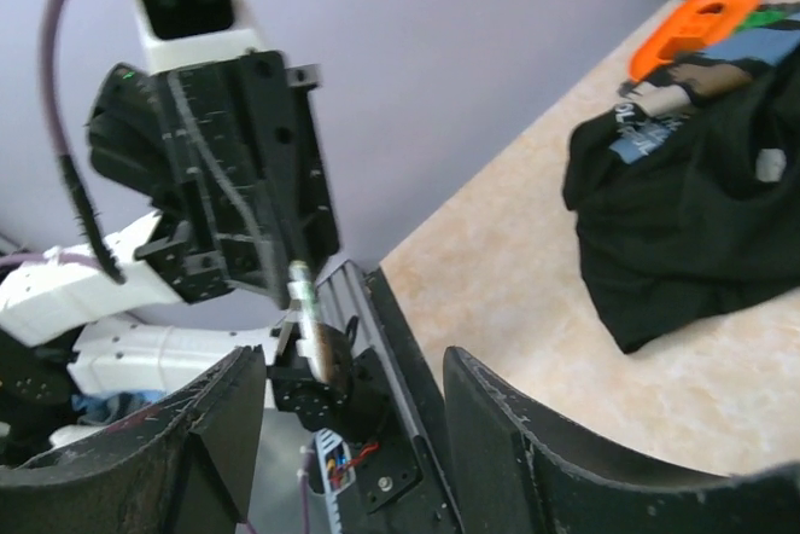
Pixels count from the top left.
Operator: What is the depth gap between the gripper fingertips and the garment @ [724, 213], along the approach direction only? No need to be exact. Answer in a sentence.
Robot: For the fingertips to be even with the garment @ [724, 213], the arm must advance 20 cm.
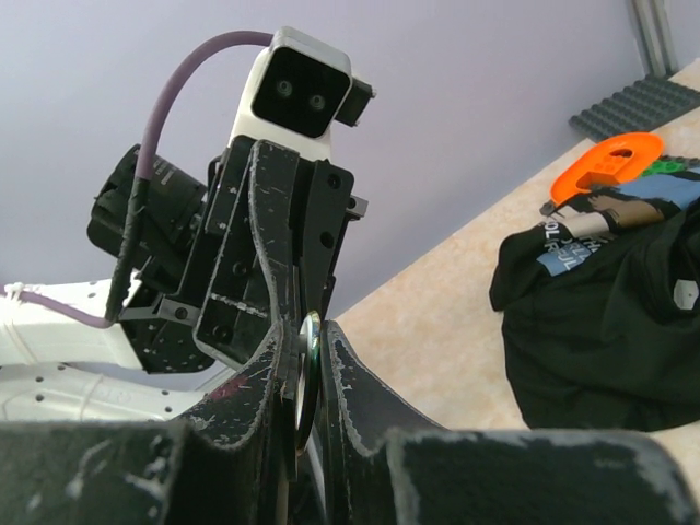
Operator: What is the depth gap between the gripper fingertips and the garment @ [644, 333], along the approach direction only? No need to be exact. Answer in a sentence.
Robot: For the fingertips to be even with the garment @ [644, 333], the arm must advance 11 cm.
